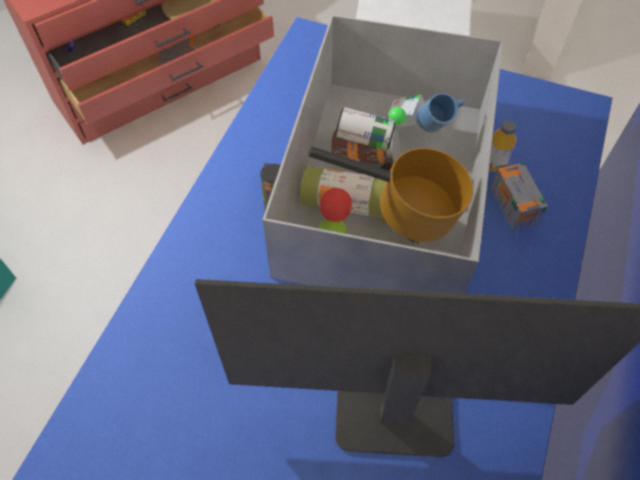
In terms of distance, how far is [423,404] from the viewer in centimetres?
120.8

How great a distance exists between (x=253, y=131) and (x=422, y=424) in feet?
2.690

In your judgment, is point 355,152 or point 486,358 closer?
point 486,358

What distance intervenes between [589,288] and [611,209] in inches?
8.26

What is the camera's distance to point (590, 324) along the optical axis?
2.785 ft

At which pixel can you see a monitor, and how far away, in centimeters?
(405, 351), 96.4 centimeters

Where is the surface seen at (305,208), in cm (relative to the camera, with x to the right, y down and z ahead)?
(-3.3, -7.3, 146.0)

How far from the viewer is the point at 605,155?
2.668 meters

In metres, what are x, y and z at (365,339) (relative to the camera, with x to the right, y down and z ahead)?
(0.067, 0.147, 0.935)

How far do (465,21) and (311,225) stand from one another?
4.592 ft

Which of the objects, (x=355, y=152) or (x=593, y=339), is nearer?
(x=593, y=339)

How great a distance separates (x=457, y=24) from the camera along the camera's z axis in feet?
7.930

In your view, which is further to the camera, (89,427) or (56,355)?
(56,355)

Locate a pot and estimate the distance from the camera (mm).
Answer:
(419, 187), 1358 mm

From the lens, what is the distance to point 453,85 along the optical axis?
1.584 meters

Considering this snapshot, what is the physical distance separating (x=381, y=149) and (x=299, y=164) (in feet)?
0.619

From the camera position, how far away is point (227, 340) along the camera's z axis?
970 mm

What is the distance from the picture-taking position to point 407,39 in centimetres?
149.9

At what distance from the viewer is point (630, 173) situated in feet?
4.952
